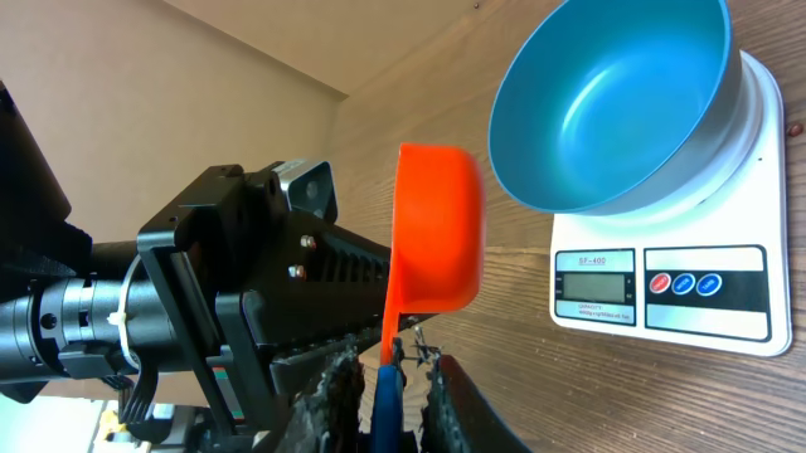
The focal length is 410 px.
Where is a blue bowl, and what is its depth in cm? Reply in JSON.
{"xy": [617, 96], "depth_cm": 31.4}
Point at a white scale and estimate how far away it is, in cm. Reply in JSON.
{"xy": [670, 271], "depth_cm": 27.1}
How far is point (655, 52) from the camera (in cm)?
29.3
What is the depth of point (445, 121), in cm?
58.7
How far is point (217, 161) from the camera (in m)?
0.840
